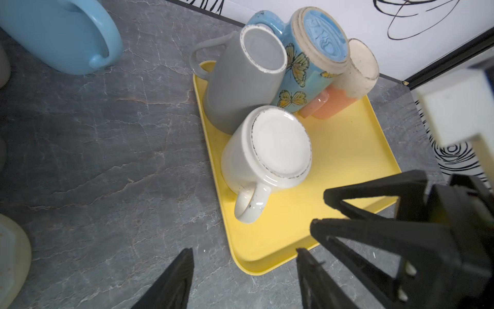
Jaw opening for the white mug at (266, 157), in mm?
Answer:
Somewhere near 69 mm.
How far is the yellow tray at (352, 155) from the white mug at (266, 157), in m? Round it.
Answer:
Approximately 0.25 m.
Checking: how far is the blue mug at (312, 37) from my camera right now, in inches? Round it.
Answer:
Roughly 7 in from the viewpoint.
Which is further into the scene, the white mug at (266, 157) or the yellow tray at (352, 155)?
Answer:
The yellow tray lies farther out.
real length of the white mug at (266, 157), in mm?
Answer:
Approximately 101 mm.
